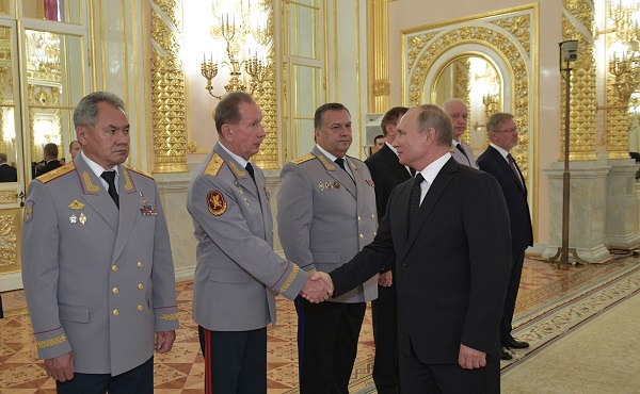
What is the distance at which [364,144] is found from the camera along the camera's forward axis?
8.84 metres

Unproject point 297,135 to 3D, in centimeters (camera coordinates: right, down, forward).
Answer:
(-33, -89, 841)

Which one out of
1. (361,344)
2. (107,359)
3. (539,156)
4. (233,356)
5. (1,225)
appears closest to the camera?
(107,359)

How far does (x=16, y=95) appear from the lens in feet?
19.5

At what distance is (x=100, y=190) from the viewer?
6.32 feet

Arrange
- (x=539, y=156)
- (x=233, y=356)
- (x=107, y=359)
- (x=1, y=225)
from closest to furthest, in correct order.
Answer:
1. (x=107, y=359)
2. (x=233, y=356)
3. (x=1, y=225)
4. (x=539, y=156)

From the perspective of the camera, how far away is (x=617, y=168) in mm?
7980

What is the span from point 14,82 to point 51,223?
488 cm

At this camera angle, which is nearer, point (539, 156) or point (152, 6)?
point (152, 6)

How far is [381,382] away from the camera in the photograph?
306 centimetres

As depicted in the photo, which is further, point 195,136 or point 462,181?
point 195,136

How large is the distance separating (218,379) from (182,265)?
4.36 meters

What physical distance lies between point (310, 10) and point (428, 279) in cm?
742

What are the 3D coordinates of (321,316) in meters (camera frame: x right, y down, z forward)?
(0.01, 0.55, 2.66)

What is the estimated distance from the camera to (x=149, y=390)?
6.82 feet

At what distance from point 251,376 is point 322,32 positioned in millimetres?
7294

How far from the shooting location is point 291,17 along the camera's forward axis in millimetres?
8344

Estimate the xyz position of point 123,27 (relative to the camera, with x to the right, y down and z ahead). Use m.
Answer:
(-2.11, -1.82, 6.19)

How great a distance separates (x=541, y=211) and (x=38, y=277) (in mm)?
7126

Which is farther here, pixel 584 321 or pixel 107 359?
pixel 584 321

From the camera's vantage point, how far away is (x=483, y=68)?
8484 mm

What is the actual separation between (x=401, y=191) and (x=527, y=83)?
6.29 m

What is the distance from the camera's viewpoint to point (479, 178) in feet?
6.57
